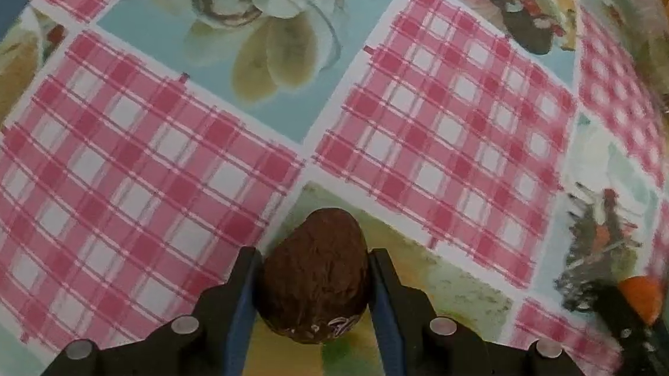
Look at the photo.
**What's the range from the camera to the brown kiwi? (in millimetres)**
around 94 millimeters

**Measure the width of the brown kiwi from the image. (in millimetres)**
around 40 millimeters

